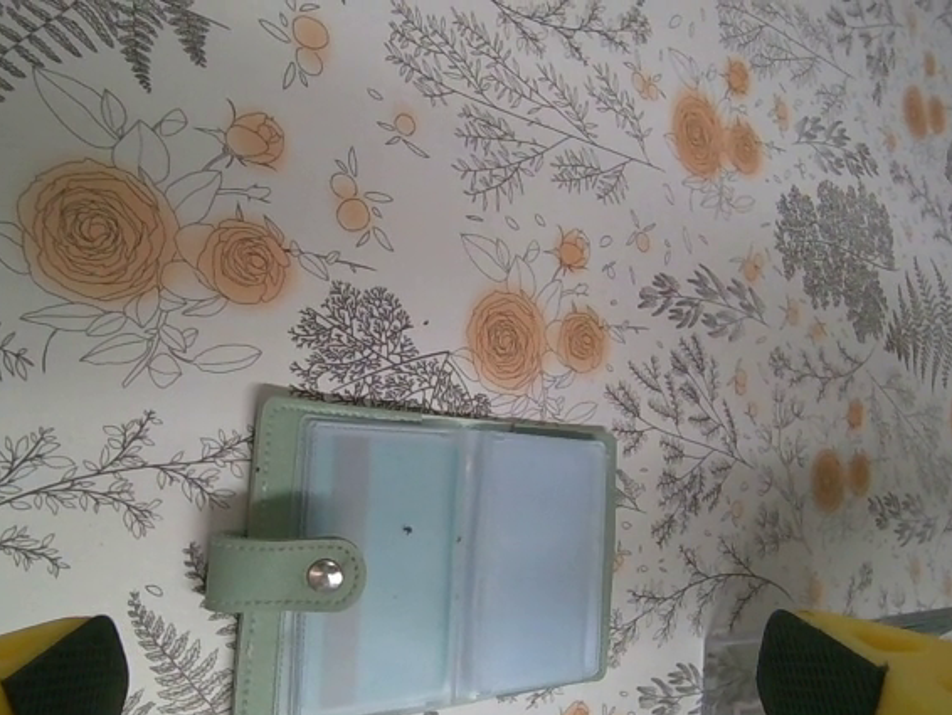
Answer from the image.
Query: Which way does the round metal snap travel if it's shoved outward, away from the photo's middle, right or left?
Result: Left.
Query: If this photo were mirrored side-to-side, on which side of centre would the round metal snap be: left or right?
Result: Right.
